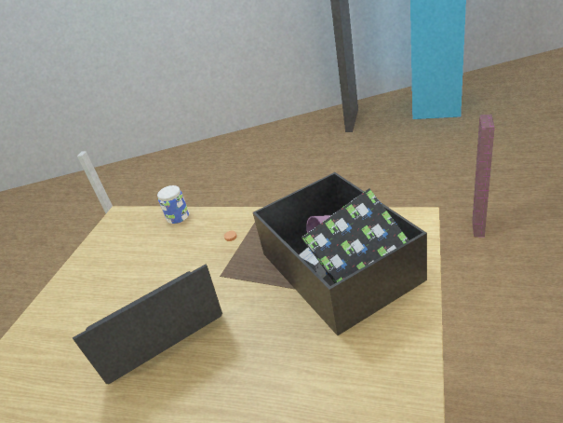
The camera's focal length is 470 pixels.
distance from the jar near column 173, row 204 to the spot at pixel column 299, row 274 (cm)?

63 cm.

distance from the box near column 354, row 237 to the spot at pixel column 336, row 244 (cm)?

5 cm.

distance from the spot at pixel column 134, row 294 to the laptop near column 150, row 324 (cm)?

31 cm.

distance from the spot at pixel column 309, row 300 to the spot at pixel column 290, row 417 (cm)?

32 cm.

